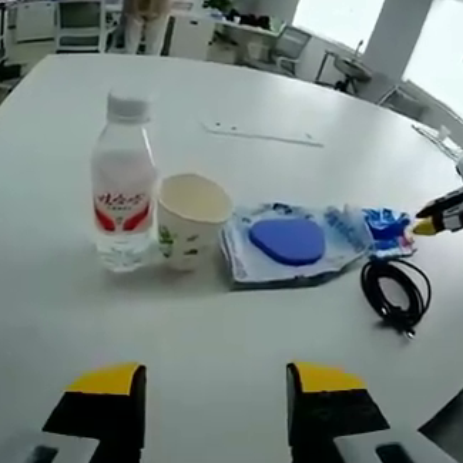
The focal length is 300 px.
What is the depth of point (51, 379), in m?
0.20
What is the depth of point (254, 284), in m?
0.32
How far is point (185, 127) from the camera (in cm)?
54.5
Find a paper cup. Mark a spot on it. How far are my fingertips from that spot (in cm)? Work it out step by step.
Where the fingertips would meet: at (210, 350), depth ≈ 12.4 cm
Paper cup: at (194, 207), depth ≈ 30.8 cm
Ahead = object depth − fingertip depth = 30.8 − 12.4 = 18.4 cm
Right of the fingertips ≈ -2.0 cm
Down from the fingertips ≈ -7.9 cm
Distance = √(ahead² + right² + down²) = √(18.4² + (-2.0)² + (-7.9)²) = 20.1 cm
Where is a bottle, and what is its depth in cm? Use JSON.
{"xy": [124, 173], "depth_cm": 21.2}
